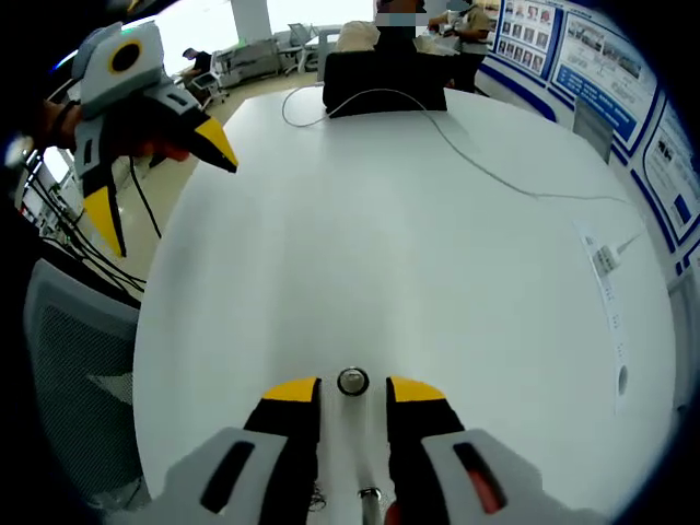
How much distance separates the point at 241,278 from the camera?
0.614ft

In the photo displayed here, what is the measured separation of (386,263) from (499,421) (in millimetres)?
167

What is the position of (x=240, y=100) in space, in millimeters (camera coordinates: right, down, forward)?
(-1605, -2390, 2266)

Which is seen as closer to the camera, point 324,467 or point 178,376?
point 324,467

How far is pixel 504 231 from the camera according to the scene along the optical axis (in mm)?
205

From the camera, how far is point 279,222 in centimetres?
21.4

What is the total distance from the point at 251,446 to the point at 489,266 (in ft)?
0.710

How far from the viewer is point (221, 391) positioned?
14.2 cm

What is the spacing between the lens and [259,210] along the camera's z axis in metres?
0.222

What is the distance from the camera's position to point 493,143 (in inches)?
11.32

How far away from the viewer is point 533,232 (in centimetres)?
20.5

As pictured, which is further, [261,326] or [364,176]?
[364,176]

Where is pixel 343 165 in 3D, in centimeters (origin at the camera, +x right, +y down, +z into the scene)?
(-1.2, -12.3, 25.1)

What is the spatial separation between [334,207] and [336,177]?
0.150 feet

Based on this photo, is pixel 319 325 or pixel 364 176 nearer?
pixel 319 325

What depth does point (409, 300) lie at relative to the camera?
6.91 inches

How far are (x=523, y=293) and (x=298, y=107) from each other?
45.6 cm

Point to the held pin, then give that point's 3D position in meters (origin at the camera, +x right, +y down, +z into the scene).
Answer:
[351, 380], at (-0.001, 0.051, 0.099)
